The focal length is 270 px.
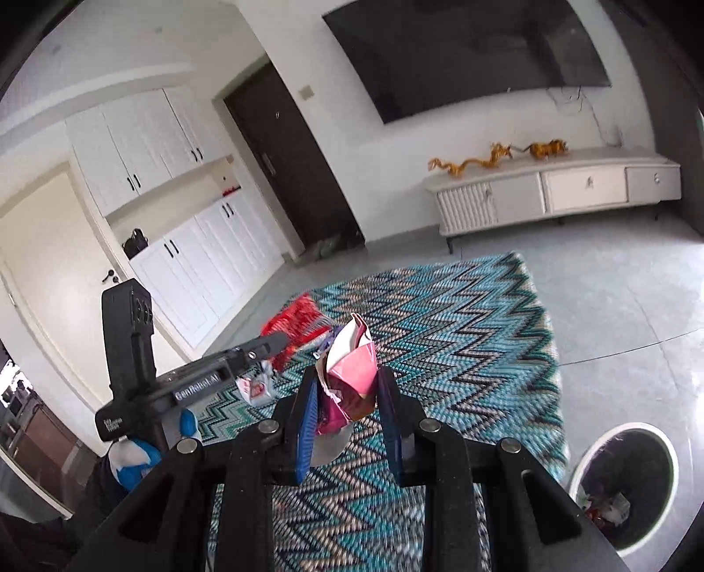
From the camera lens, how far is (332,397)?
10.4 centimetres

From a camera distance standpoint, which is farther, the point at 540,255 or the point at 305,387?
the point at 540,255

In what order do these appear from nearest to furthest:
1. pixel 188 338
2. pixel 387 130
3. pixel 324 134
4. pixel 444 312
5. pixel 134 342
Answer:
pixel 134 342, pixel 444 312, pixel 387 130, pixel 324 134, pixel 188 338

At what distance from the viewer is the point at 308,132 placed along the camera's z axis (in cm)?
205.4

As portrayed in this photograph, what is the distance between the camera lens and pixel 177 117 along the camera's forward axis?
1.66 m

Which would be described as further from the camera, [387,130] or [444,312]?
[387,130]

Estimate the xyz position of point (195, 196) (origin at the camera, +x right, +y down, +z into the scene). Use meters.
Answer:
(-1.452, -1.052, 2.135)

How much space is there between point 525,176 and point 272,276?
2.33m

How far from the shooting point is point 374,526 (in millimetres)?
197

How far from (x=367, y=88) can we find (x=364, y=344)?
165.0 centimetres

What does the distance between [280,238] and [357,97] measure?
169.7 cm

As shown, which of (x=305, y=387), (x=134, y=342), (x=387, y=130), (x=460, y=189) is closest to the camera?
(x=305, y=387)

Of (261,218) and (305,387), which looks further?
(261,218)

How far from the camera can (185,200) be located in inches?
80.17

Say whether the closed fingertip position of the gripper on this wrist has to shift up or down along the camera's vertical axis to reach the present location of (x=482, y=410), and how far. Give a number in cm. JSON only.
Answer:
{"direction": "down", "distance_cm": 7.5}

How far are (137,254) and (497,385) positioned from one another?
214.9 cm

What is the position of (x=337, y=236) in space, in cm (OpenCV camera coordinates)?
(-9.6, -66.1, 249.6)

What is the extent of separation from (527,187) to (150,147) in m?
2.66

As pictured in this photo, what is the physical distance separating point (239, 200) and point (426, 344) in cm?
252.6

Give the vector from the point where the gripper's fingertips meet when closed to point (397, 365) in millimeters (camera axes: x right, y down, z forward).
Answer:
(68, 46, 237)

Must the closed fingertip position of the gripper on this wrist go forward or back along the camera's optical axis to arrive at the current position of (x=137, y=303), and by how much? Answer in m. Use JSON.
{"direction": "forward", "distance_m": 0.038}

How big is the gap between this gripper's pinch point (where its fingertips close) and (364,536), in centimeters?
19.5

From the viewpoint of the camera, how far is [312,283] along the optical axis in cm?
203.7

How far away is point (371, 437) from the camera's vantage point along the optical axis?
0.29m

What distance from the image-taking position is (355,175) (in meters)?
1.66

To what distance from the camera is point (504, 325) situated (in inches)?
12.56

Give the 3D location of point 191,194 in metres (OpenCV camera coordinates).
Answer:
(-1.476, -1.059, 2.093)
